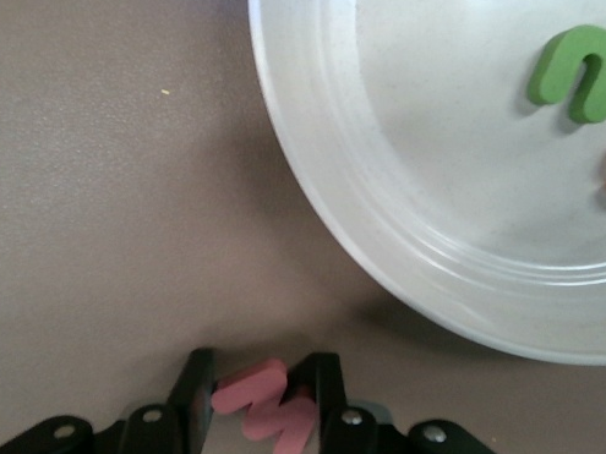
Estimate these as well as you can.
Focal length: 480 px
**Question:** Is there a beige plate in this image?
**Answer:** yes

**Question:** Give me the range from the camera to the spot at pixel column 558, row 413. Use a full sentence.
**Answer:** The distance between the camera and the spot at pixel column 558, row 413 comes out to 16.5 centimeters.

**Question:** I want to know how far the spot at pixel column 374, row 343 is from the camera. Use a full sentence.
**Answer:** The distance between the lens and the spot at pixel column 374, row 343 is 15.7 centimeters.

